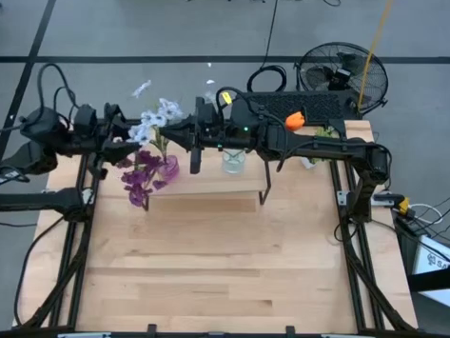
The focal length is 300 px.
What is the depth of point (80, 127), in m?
0.601
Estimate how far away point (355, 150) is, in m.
0.639
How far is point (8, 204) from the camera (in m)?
0.794
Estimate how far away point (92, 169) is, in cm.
59.7
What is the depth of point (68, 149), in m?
0.663
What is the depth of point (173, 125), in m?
0.652
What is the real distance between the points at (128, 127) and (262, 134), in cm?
28.8
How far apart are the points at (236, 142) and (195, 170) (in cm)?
10.9
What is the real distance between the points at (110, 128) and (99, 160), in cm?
8.6
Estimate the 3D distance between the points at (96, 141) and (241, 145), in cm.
30.8
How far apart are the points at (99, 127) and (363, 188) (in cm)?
66.0
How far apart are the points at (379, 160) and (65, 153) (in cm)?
70.5
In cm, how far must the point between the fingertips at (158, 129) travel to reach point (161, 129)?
1.0
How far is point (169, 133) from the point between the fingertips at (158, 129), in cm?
2.8
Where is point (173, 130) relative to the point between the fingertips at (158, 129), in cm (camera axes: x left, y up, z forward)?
-3.4, -0.3, -1.0
